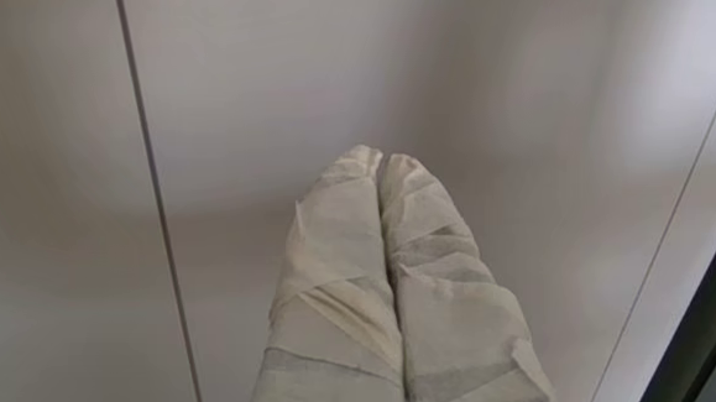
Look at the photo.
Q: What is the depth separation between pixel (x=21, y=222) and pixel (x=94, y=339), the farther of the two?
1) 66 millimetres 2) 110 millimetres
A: 2
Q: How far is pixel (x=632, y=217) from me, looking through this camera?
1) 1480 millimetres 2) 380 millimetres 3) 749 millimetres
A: 3
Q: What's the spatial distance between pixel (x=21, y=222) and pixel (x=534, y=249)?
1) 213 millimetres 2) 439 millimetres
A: 2
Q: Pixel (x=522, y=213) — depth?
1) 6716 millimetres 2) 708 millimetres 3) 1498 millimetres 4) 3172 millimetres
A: 2
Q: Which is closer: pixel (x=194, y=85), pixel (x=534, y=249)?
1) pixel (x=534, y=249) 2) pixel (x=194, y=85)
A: 2
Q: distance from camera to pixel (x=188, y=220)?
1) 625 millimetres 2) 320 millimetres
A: 1
